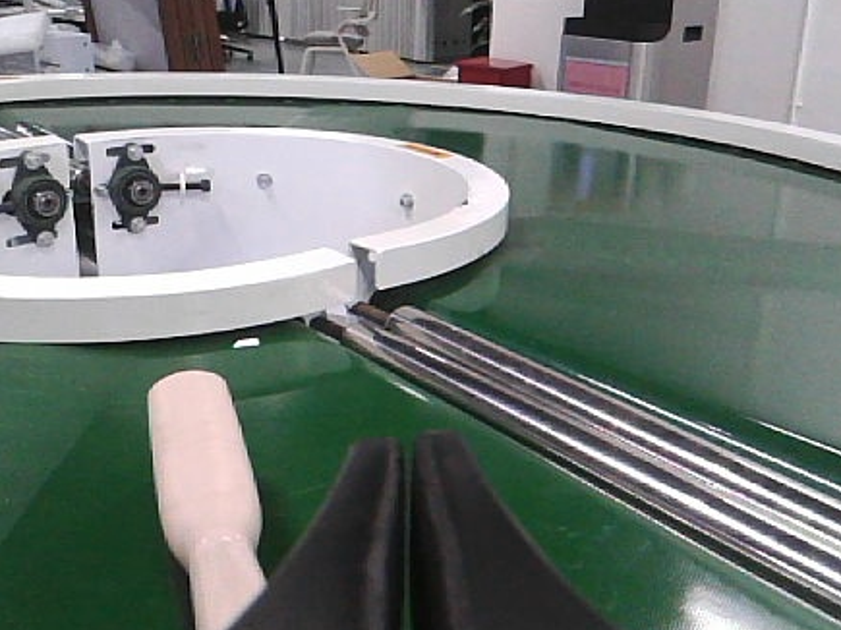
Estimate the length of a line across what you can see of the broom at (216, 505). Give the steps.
True span ~ 3.7 cm
Edges: (159, 518), (257, 496)
Apparent span = sqrt((257 - 159)**2 + (518 - 496)**2) = 100 px
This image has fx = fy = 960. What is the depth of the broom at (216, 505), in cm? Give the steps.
Depth = focal length * true span / apparent span = 960 * 3.7 / 100 = 35.5 cm
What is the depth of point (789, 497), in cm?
48.4
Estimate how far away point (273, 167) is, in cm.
116.9
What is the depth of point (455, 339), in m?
0.670
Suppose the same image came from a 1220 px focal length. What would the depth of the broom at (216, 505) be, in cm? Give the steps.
Depth = focal length * true span / apparent span = 1220 * 3.7 / 100 = 45.1 cm
